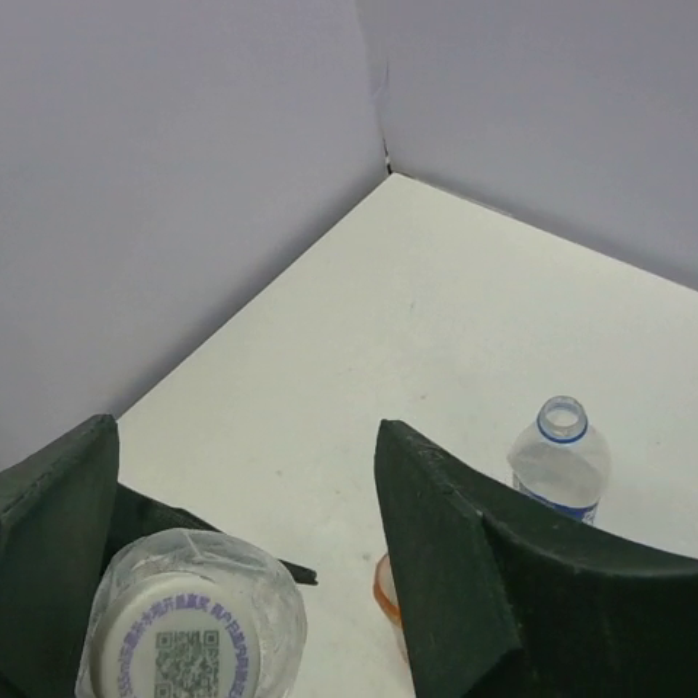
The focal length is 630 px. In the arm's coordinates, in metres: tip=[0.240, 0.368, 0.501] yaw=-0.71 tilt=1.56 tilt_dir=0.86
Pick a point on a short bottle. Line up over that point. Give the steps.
Short bottle: at (559, 457)
Spot straight below the gripper: below the picture
Gap right in the picture: about 0.122 m
Gap up in the picture: about 0.131 m
Picture right, in the arm's axes = (cos(yaw), sin(yaw)) = (cos(-0.71), sin(-0.71)) = (0.758, -0.652)
Picture up, in the arm's axes = (-sin(yaw), cos(yaw)) = (0.652, 0.758)
Move = gap right * picture right + gap up * picture up = 0.122 * (0.758, -0.652) + 0.131 * (0.652, 0.758) = (0.178, 0.020) m
Target = tip + move = (0.240, 0.368) + (0.178, 0.020) = (0.418, 0.388) m
Length of the move = sqrt(0.178^2 + 0.020^2) = 0.179 m
Already lined up (within 0.02 m)? 0.179 >= 0.02, so no
